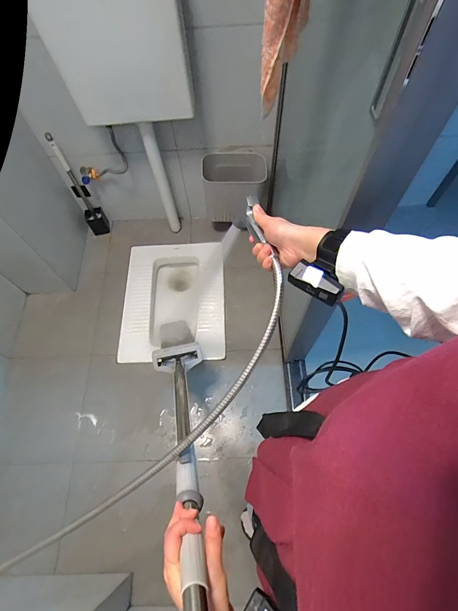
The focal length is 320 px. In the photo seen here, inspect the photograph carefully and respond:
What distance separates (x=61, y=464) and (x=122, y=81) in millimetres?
1299

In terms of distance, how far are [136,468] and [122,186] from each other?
3.738 ft

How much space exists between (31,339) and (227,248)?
93.3 cm

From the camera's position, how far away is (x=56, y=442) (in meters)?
1.21

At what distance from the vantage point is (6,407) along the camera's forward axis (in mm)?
1274

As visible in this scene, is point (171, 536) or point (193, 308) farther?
point (193, 308)

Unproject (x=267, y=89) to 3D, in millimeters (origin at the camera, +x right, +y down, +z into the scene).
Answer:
(64, -363, 543)

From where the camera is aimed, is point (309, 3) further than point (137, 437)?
No

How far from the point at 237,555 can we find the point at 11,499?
80.0 centimetres

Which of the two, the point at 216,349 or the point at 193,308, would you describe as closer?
the point at 216,349

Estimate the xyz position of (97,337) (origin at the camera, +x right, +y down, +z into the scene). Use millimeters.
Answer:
(-562, 137, 1385)

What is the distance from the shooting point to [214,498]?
1.08 meters

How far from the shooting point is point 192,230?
1.64 metres

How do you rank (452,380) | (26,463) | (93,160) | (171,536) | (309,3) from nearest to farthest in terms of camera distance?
(452,380) < (171,536) < (309,3) < (26,463) < (93,160)

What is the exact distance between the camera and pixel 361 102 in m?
0.85

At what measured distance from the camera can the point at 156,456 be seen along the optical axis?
1.16 metres

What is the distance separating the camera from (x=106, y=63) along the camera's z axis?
2.974 ft

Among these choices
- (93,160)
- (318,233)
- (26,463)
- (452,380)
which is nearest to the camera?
(452,380)

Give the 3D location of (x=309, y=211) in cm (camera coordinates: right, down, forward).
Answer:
(34.6, -40.5, 139.4)

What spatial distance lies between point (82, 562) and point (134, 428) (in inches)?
15.96

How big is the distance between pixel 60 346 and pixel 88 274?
35.9 cm

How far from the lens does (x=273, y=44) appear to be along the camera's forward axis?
0.48 m

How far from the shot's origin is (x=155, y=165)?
1299 mm
